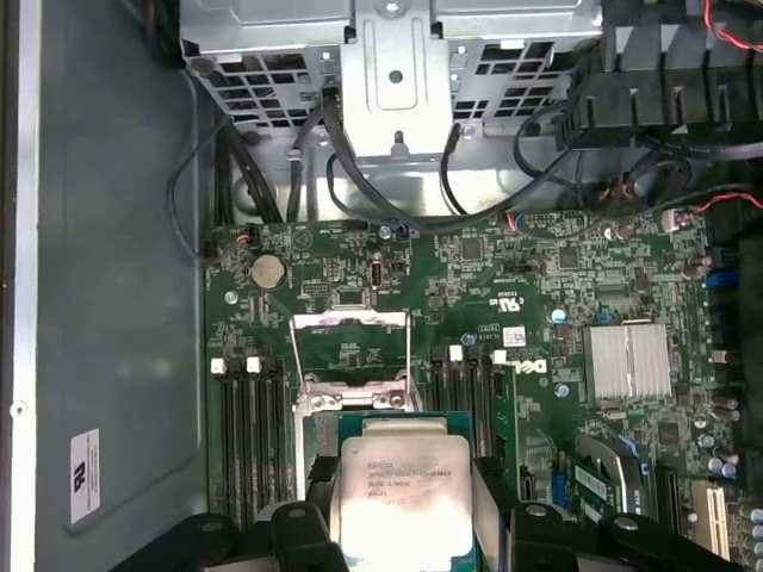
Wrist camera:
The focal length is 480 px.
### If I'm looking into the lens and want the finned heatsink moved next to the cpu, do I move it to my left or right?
right

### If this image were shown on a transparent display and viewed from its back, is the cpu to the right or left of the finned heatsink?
right

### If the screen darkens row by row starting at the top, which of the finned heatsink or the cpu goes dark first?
the finned heatsink

